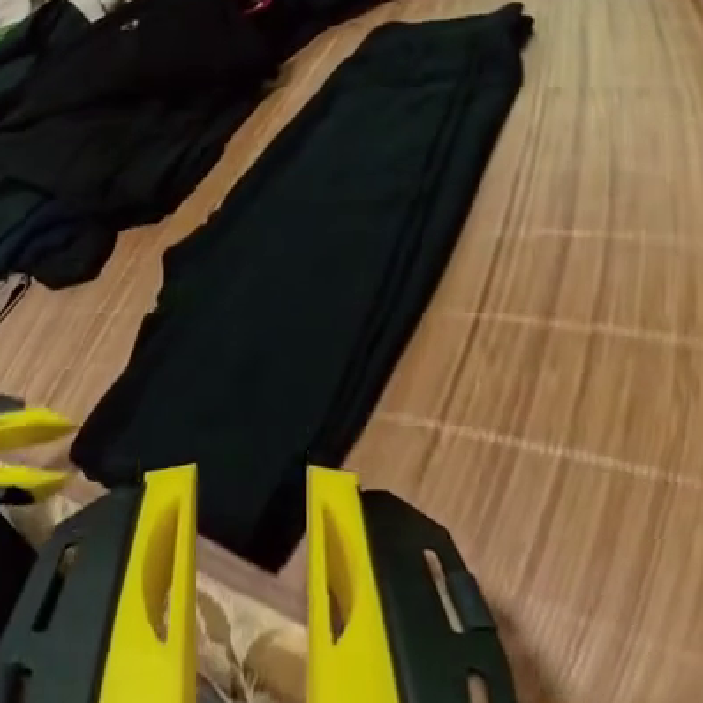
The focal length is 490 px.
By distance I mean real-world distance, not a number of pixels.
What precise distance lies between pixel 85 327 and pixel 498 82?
609 millimetres

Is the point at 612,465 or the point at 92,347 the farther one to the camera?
the point at 92,347

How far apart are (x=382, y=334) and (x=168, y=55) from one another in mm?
663

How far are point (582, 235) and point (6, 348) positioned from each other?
2.879ft

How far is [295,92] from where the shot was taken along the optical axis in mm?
735

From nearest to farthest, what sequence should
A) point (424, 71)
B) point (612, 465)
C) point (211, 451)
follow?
point (612, 465) → point (211, 451) → point (424, 71)

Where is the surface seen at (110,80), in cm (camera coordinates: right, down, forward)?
(-36.5, -47.7, 71.4)

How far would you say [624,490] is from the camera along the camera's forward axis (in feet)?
0.821

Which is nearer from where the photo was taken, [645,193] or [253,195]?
[645,193]

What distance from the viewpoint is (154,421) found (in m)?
0.422

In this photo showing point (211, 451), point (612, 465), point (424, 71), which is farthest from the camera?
point (424, 71)

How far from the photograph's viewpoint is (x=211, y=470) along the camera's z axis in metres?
0.355

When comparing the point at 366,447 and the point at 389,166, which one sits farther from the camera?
the point at 389,166

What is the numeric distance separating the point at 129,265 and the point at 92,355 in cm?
15.4

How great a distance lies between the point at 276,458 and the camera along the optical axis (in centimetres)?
33.7

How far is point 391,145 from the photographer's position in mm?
507

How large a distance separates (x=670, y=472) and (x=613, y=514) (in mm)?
42

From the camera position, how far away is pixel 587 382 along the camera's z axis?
298 mm

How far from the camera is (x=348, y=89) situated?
0.636 metres

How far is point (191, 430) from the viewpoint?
390mm

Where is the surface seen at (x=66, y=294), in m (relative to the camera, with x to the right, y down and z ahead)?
(-0.458, -0.117, 0.727)

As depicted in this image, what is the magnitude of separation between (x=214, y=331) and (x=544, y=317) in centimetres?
28.5

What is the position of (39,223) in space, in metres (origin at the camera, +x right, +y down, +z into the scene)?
(-0.533, -0.261, 0.765)
